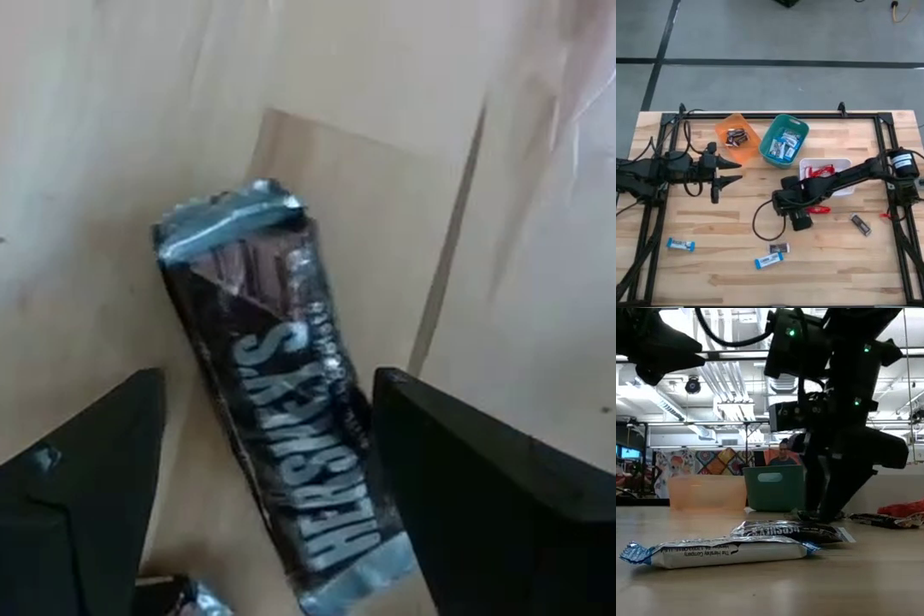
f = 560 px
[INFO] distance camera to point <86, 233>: 0.097m
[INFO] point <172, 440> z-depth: 0.107m
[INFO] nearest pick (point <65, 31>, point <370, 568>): point <65, 31>
